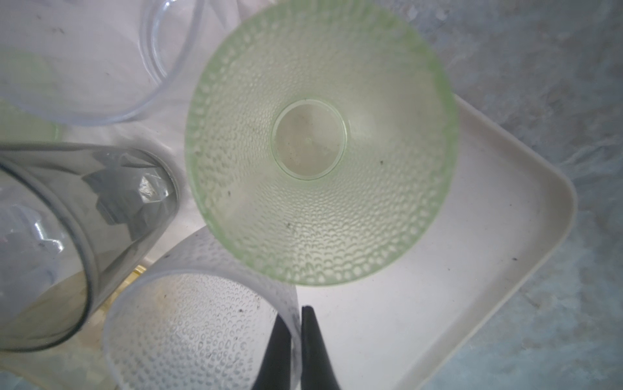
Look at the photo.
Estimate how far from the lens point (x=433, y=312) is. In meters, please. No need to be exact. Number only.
0.17
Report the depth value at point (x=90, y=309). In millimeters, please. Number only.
78
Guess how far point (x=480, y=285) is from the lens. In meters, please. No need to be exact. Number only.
0.16
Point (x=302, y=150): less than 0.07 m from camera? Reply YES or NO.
NO
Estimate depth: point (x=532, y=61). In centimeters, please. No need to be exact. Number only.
12
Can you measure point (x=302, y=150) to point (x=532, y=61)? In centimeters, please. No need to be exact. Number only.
14
